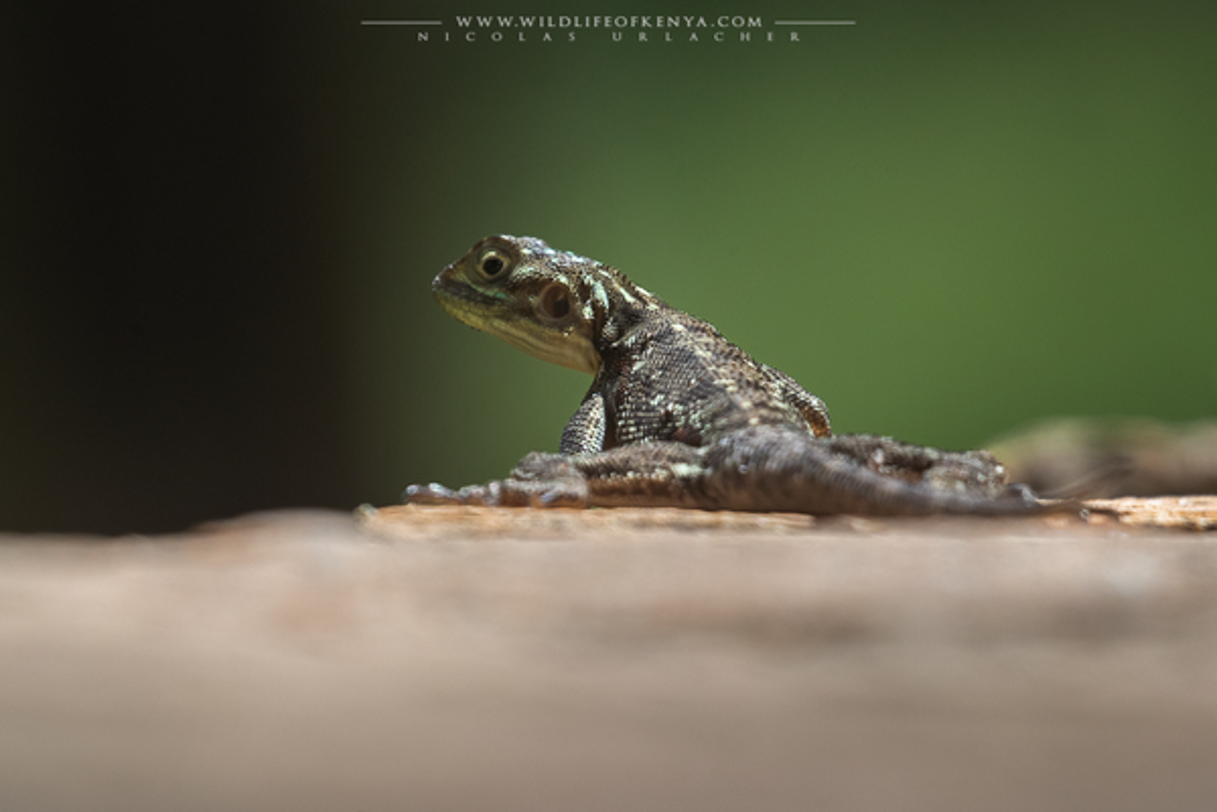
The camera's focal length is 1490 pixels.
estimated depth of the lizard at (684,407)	175 mm
